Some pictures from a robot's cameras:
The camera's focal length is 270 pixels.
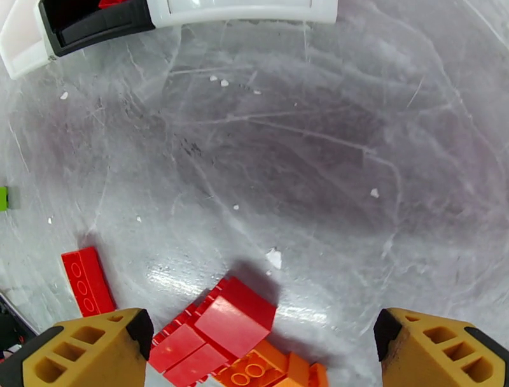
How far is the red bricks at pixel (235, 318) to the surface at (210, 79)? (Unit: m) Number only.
0.154
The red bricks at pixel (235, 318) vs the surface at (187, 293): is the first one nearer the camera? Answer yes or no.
Yes
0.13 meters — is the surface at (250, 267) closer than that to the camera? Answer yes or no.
No
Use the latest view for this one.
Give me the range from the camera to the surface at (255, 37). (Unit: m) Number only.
0.162
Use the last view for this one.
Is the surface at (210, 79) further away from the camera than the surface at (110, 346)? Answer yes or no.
Yes
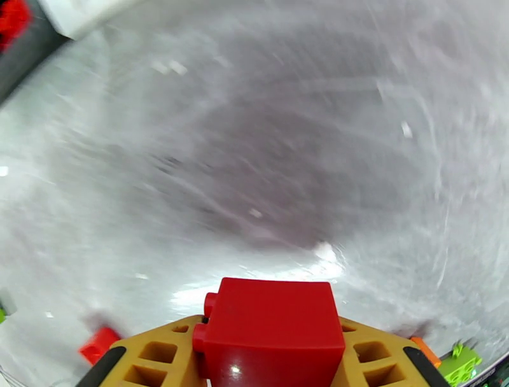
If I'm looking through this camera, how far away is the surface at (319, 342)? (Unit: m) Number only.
0.062
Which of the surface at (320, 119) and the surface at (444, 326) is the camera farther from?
surface at (444, 326)
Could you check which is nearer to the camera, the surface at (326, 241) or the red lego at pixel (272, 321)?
red lego at pixel (272, 321)
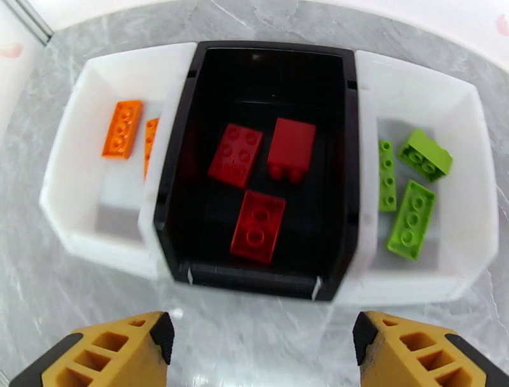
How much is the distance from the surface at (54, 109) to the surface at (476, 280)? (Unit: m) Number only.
0.574
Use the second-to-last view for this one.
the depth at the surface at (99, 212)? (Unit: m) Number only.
0.133
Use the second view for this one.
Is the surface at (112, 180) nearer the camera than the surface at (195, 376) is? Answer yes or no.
No
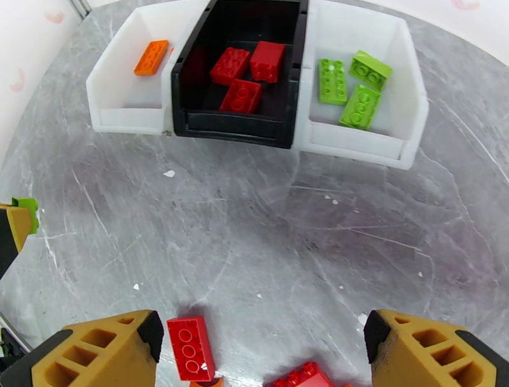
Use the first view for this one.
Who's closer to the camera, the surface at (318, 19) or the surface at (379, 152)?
surface at (318, 19)
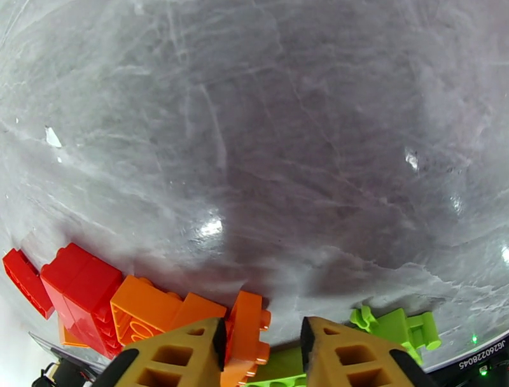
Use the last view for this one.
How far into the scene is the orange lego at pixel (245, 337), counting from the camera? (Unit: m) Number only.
0.086
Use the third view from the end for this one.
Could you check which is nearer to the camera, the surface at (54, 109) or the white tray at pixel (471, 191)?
white tray at pixel (471, 191)
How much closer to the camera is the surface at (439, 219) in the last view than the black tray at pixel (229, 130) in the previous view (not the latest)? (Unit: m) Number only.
0.175
